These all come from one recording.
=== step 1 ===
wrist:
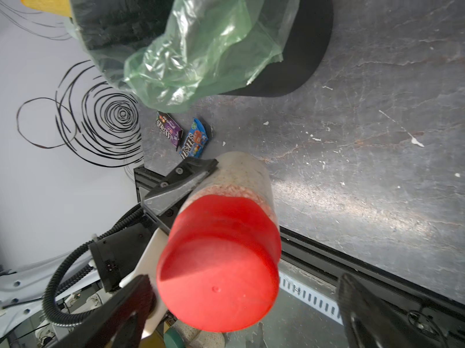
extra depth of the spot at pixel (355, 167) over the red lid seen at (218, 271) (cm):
19.3
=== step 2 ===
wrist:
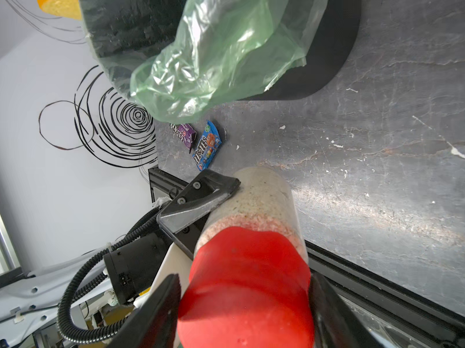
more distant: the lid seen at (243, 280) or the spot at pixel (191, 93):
spot at pixel (191, 93)
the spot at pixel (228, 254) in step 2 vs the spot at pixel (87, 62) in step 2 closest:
spot at pixel (228, 254) in step 2
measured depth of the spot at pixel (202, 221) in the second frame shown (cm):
19.6
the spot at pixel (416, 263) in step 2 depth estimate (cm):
25.1
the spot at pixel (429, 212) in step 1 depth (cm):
24.1
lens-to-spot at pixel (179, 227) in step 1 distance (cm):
10.5
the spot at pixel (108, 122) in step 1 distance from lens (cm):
65.7
